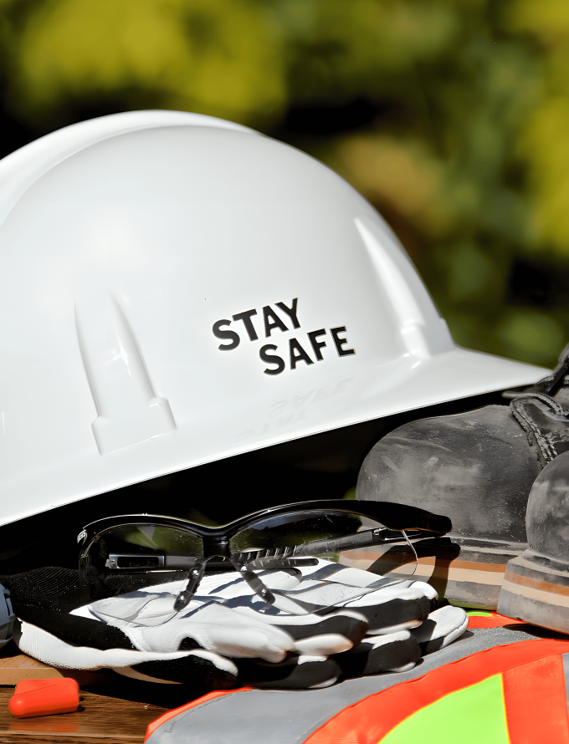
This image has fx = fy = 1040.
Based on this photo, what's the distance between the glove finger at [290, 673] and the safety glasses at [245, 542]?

6.9 cm

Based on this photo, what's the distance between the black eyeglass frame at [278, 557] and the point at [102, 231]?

17.3 cm

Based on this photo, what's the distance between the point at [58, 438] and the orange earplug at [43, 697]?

13.6 cm

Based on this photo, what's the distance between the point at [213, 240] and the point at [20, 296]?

9.2 cm

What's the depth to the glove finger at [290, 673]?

35.4 cm

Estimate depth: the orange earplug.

36.0 cm

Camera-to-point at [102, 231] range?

47.9 cm

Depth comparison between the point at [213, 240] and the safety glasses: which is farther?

the point at [213, 240]

